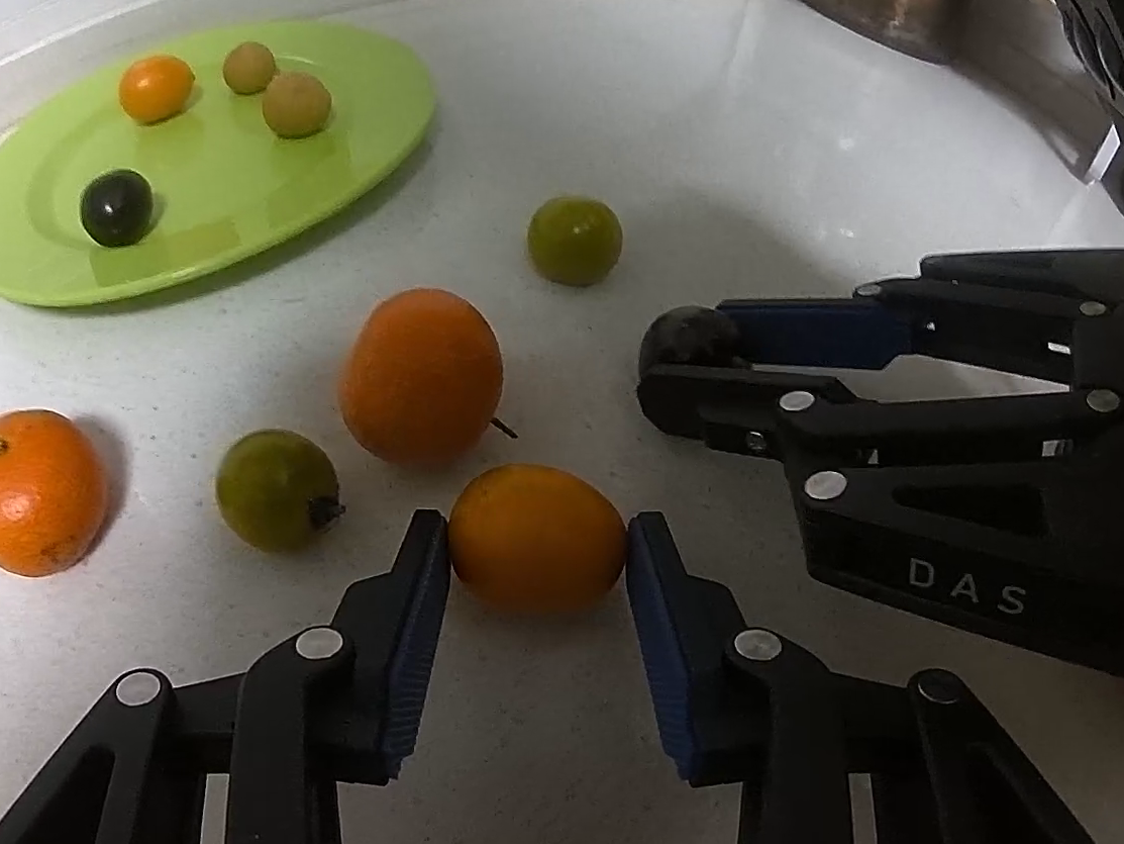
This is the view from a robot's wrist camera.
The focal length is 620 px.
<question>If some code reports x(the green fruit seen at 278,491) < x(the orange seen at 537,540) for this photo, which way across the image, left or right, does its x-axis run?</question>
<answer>Right</answer>
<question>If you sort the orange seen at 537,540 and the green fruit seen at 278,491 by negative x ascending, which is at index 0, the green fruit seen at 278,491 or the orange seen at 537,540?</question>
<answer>The orange</answer>
